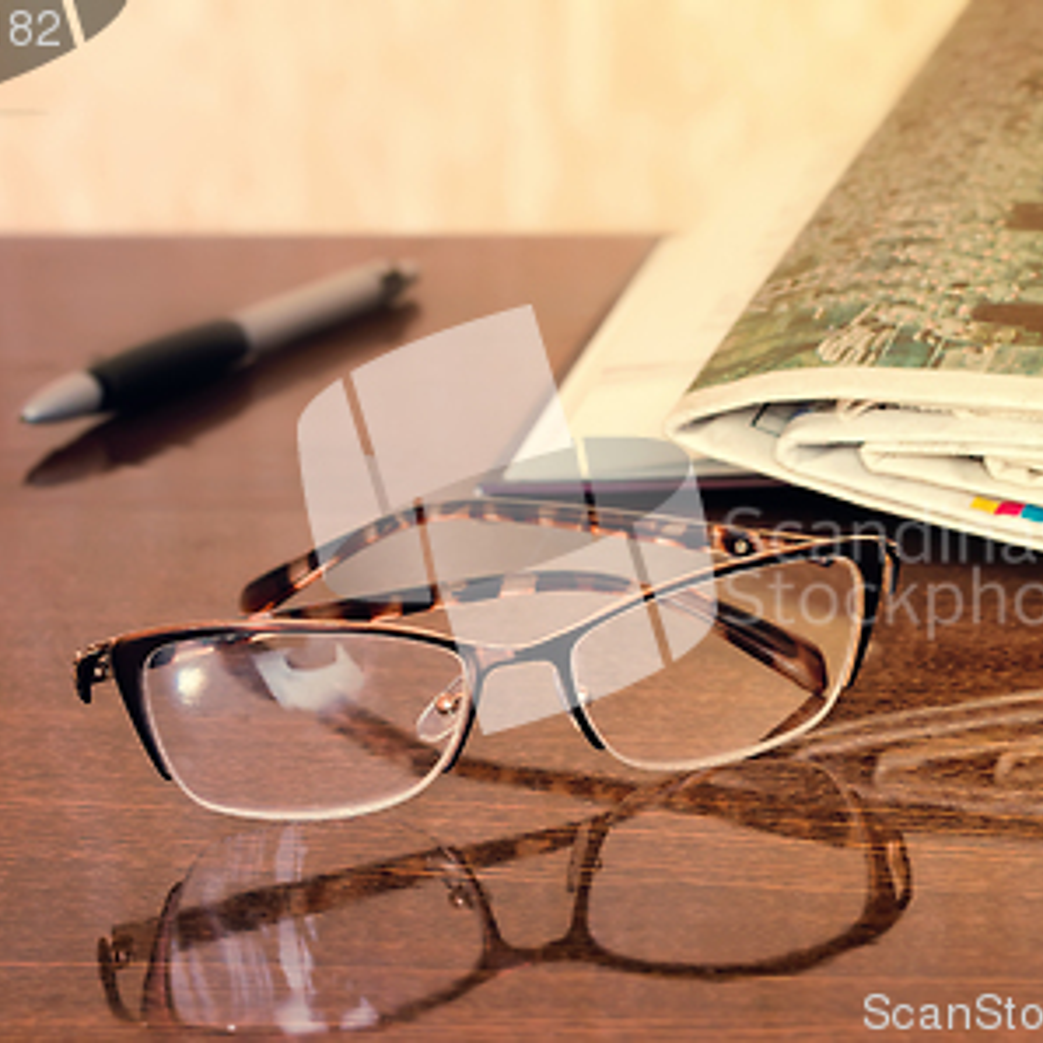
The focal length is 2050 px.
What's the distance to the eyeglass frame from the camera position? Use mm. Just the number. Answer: 340
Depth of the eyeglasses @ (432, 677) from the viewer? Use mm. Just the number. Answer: 353
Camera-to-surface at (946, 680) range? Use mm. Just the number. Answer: 348
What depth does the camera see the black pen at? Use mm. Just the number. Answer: 471
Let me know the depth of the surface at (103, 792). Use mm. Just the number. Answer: 332
